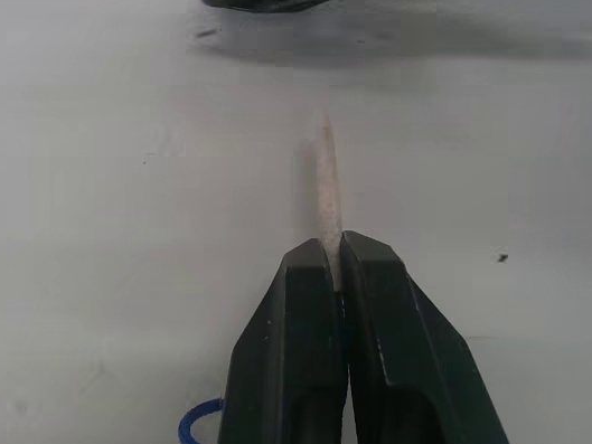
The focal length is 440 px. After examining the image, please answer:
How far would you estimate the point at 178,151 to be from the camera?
13.6 centimetres

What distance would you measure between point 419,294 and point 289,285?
0.021 meters

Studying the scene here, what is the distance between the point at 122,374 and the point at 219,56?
10.9cm

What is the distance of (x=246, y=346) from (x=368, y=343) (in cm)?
1.8

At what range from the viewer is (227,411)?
6.0 centimetres

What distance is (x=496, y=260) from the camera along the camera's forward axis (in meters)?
0.121

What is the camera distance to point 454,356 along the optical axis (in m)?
0.064

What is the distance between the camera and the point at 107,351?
0.106 m

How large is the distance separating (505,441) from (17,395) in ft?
0.341

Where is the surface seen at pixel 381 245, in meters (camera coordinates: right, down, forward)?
(0.016, 0.004, 0.086)

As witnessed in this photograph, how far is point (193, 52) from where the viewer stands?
15.7 cm

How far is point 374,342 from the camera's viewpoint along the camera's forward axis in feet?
0.209

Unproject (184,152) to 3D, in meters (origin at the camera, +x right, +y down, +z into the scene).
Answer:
(-0.035, -0.022, 0.136)

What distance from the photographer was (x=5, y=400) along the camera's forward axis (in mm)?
102

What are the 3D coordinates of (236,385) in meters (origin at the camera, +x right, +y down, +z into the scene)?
(-0.008, 0.023, 0.063)

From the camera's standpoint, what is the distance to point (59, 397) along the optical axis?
0.102 metres
